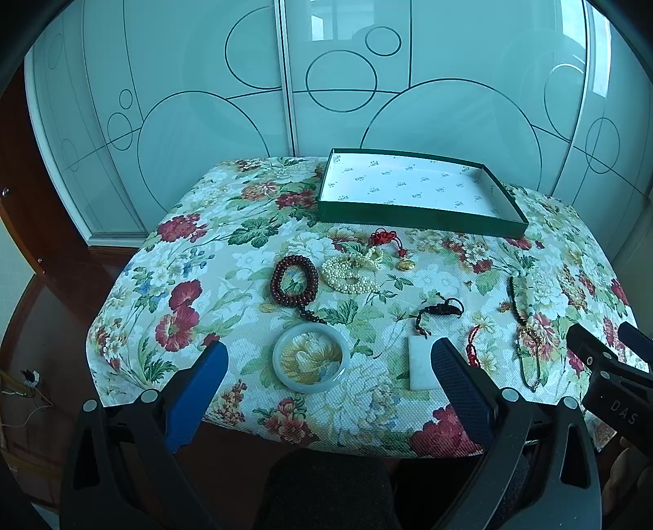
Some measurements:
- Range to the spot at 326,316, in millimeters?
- I'd say 250 millimeters.
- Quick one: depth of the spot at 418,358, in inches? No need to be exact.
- Around 8 inches.
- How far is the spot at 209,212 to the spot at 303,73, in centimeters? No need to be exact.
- Just about 35 centimeters.
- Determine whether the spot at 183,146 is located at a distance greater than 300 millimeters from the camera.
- Yes.
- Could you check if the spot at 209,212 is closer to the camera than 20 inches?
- Yes.
